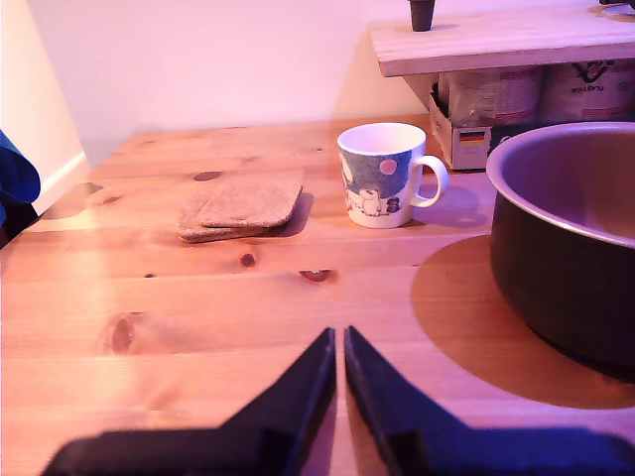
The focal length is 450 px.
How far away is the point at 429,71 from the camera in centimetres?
47.1

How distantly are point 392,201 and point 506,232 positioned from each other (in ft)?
0.498

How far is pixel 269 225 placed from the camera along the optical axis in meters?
0.435

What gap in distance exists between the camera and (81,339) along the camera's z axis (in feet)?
1.132

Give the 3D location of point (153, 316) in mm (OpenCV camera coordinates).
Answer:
(-140, 56, 359)

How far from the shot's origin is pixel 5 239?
50.1cm

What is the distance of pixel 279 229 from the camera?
0.455 meters

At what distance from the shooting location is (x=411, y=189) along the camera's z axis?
1.375 ft

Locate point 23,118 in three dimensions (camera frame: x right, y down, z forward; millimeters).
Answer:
(-474, -200, 699)

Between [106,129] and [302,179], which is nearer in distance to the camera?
[302,179]

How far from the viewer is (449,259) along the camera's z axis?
15.18 inches

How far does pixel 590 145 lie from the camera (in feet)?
1.138

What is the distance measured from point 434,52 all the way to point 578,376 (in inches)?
13.54

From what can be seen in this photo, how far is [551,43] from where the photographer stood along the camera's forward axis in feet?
1.524

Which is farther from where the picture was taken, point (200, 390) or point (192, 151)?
point (192, 151)

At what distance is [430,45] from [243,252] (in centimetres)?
30.7

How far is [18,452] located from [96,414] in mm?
46

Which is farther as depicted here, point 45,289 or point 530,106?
point 530,106

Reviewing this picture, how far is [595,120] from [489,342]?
346 mm

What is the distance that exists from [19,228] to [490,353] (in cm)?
52.7

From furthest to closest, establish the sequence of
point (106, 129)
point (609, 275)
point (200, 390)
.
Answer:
point (106, 129)
point (200, 390)
point (609, 275)

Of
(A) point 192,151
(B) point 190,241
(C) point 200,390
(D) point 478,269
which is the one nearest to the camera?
(C) point 200,390

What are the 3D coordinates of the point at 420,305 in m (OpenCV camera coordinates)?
(0.069, 0.045, 0.340)
